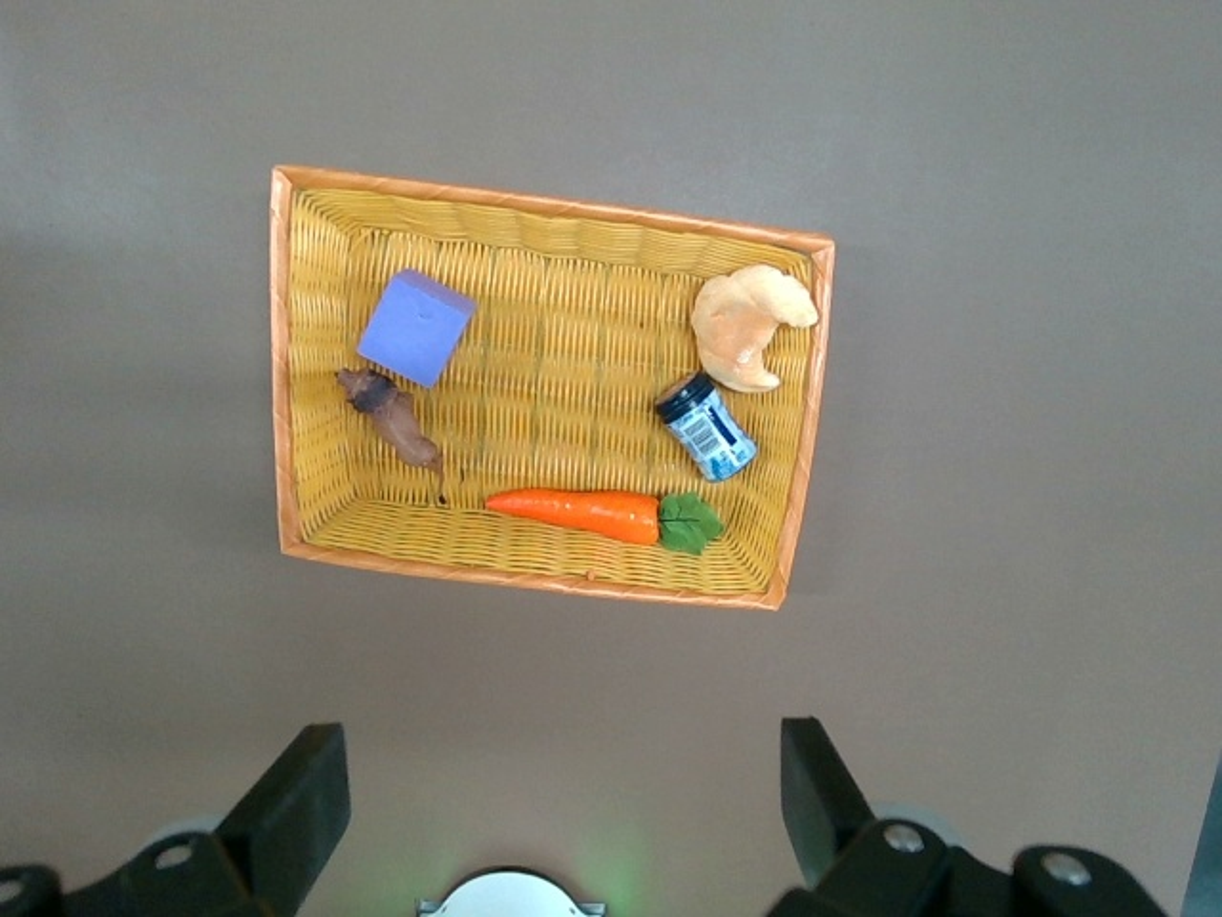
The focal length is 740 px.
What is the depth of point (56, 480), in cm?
60.7
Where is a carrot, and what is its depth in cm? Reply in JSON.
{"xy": [631, 516], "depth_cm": 59.1}
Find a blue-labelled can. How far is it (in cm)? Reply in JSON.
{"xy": [694, 409], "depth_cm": 56.0}
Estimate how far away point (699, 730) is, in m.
0.669
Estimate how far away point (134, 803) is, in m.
0.675
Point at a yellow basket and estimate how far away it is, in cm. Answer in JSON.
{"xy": [583, 287], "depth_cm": 57.8}
